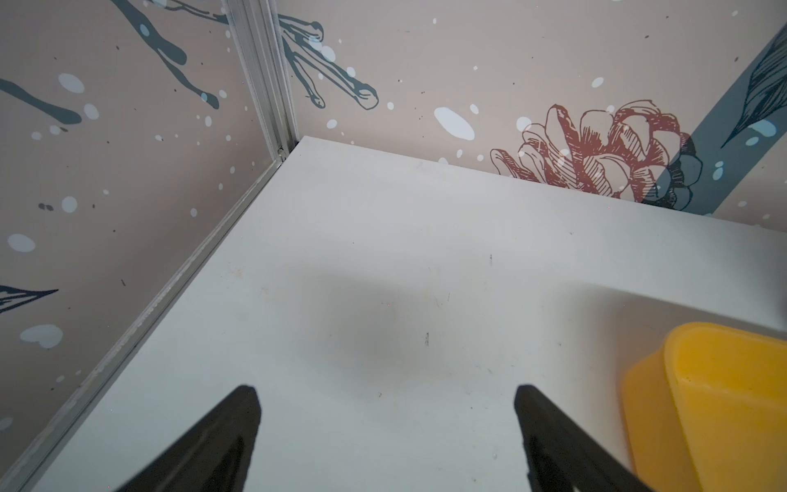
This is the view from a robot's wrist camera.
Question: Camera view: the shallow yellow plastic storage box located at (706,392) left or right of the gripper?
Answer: right

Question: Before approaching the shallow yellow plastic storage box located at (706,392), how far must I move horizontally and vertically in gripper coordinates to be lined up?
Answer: right by 263 mm; down by 120 mm

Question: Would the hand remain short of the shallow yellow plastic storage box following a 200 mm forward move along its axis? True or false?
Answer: false

